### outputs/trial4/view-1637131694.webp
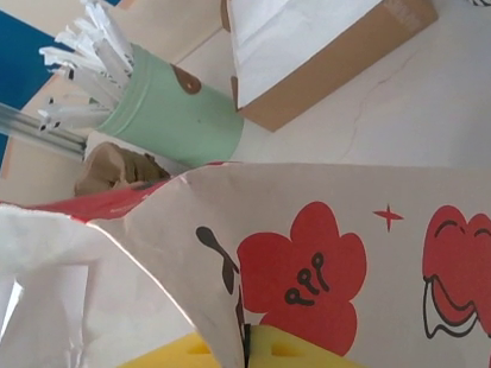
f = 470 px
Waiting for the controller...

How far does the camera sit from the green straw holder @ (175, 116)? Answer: 0.517 m
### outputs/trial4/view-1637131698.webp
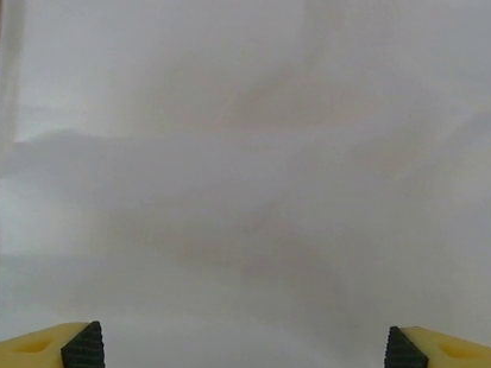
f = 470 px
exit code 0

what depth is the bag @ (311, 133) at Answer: 0.125 m
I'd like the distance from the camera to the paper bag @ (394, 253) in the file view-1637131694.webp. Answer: 0.143 m
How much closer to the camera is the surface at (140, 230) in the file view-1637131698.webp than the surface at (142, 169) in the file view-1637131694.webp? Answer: 0.446 m
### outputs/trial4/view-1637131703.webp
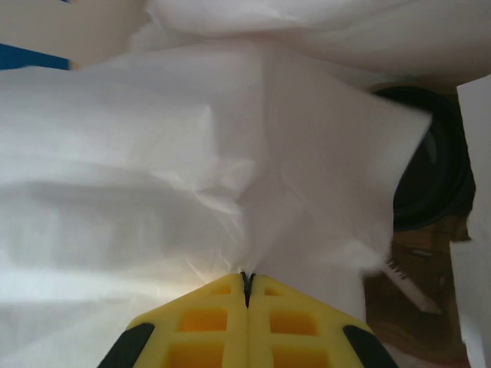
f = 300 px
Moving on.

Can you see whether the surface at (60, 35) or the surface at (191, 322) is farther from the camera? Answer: the surface at (60, 35)
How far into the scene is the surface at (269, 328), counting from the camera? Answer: 0.063 m
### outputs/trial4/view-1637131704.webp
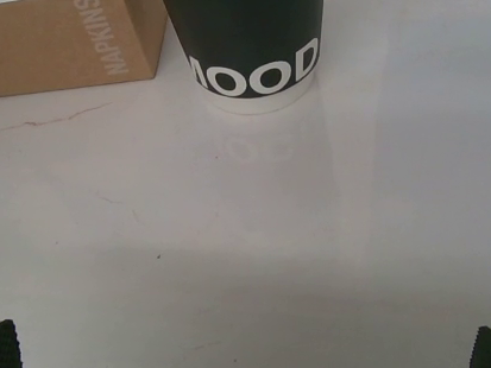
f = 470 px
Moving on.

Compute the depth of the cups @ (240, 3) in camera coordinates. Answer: 0.177 m
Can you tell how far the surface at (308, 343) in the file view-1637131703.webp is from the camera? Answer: 0.058 m
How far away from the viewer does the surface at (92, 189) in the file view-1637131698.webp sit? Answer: 0.129 m
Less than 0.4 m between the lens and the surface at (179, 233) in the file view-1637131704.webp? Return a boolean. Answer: true
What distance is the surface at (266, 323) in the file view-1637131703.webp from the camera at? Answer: 0.065 m
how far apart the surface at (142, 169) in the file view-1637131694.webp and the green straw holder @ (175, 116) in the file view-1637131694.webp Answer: 0.093 m
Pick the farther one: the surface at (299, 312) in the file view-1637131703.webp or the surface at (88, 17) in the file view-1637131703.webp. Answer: the surface at (88, 17) in the file view-1637131703.webp
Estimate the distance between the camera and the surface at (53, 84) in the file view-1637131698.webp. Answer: 0.136 m
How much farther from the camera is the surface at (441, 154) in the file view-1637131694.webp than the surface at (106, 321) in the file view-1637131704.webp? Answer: 0.196 m
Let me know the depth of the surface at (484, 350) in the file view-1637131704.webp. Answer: 0.091 m
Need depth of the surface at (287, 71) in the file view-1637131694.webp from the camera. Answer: 0.463 m
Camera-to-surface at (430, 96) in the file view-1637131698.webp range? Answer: 0.126 m
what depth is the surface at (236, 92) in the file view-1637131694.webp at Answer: 0.512 m
